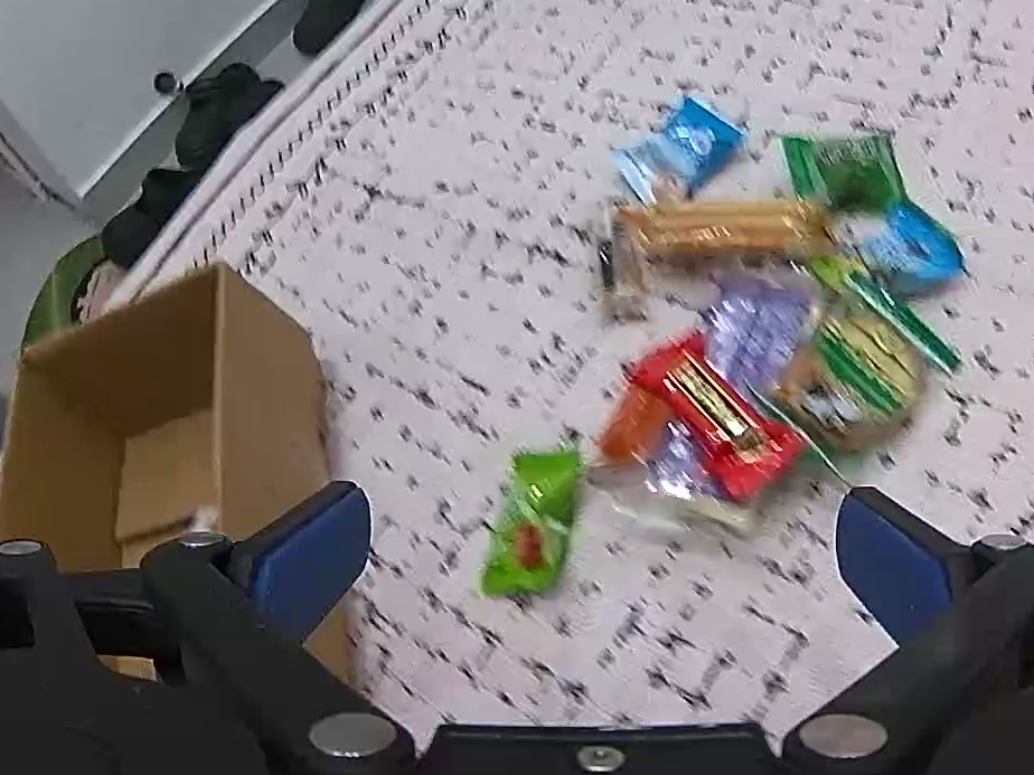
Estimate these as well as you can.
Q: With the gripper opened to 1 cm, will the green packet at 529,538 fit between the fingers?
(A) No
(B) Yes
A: A
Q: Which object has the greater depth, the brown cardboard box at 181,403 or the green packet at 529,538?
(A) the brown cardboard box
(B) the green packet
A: A
